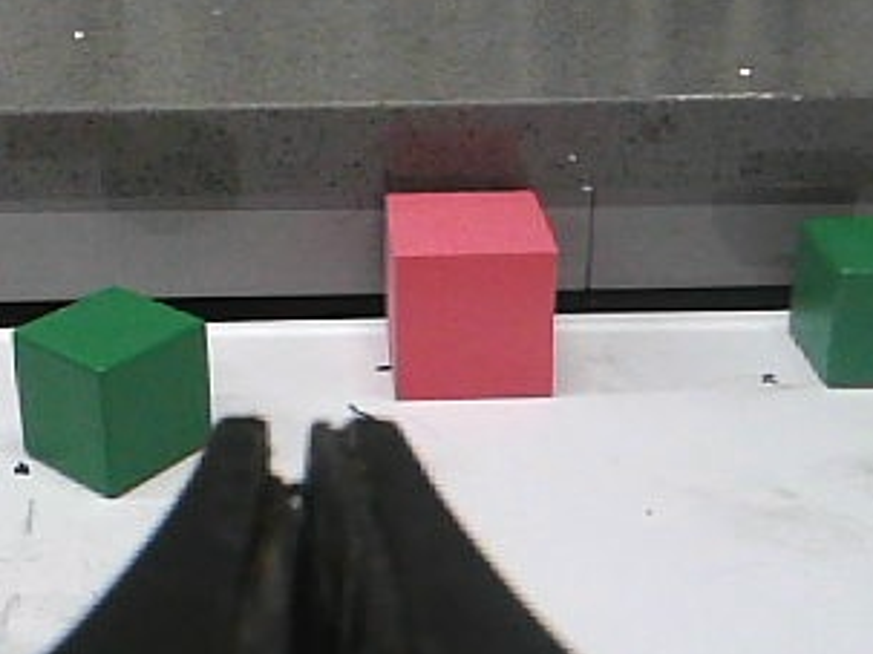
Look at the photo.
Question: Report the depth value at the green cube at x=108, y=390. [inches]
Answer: 18.1 in.

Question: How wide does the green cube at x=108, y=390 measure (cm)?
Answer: 6.5 cm.

